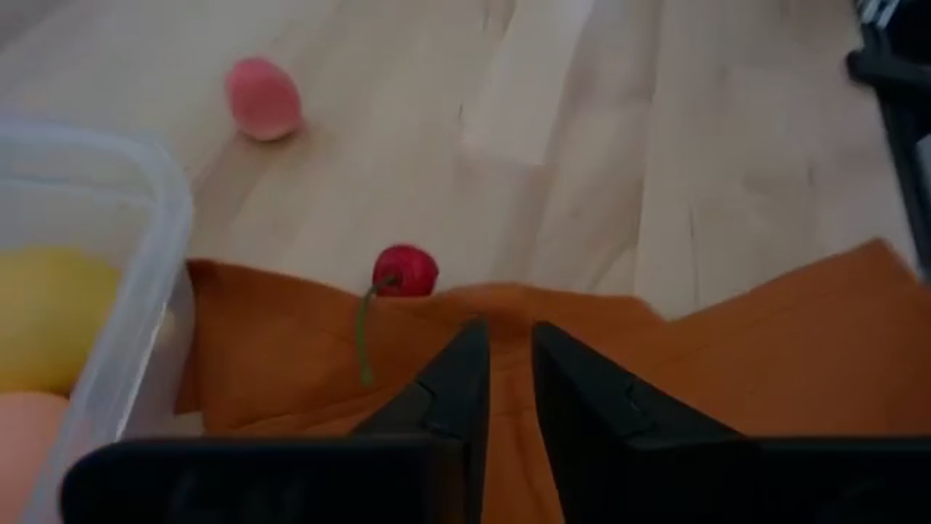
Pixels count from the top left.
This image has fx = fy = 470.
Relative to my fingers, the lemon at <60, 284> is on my left.
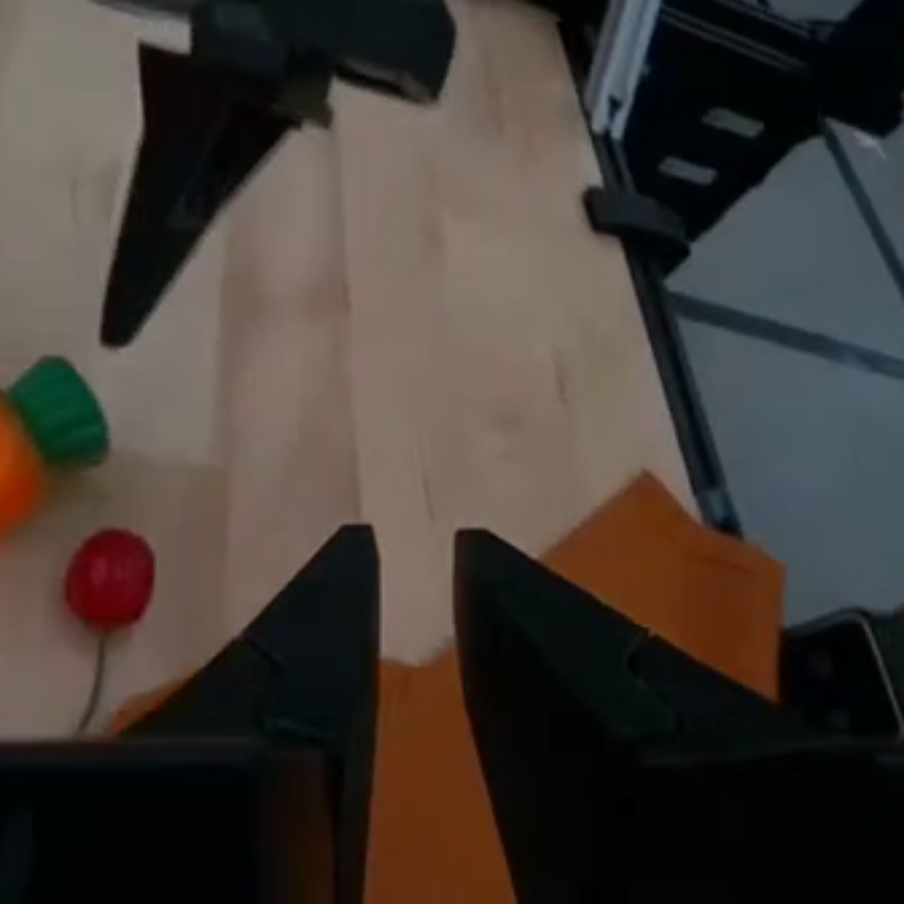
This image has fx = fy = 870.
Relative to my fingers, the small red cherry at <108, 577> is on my left.
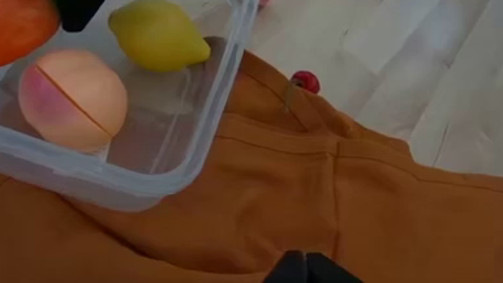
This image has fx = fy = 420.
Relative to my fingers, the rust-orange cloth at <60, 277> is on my left.
